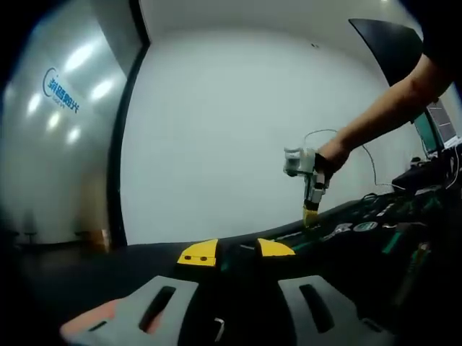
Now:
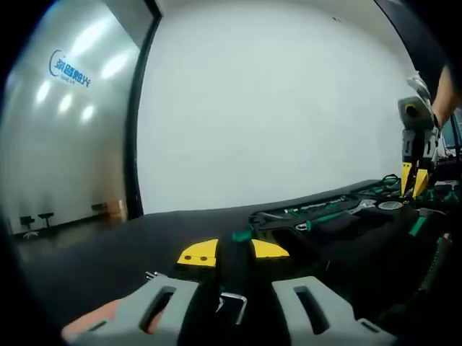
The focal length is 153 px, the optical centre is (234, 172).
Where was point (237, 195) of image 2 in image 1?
[217, 227]
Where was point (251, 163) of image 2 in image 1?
[230, 196]
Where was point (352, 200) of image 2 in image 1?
[329, 225]
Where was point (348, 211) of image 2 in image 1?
[323, 238]
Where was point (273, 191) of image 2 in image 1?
[253, 222]
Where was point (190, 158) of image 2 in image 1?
[171, 191]
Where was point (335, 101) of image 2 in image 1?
[312, 129]
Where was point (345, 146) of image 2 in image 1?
hidden
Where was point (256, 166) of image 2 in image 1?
[235, 198]
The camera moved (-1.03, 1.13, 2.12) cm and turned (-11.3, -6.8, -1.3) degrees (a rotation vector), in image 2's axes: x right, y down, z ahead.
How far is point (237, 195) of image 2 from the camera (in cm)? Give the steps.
Match in image 1: (217, 227)
Lens distortion: small
Without the rotation = (217, 227) rotated by (11.3, 6.8, 1.3) degrees = (235, 194)
Parallax in x = 235 - 237 = -2 px, too small to triangulate
Depth by eye ≈ 62.7 cm
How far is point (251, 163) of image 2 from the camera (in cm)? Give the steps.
Match in image 1: (230, 196)
Lens distortion: small
Without the rotation = (230, 196) rotated by (11.3, 6.8, 1.3) degrees = (248, 166)
Parallax in x = 248 - 251 = -3 px, too small to triangulate
Depth by eye ≈ 62.8 cm
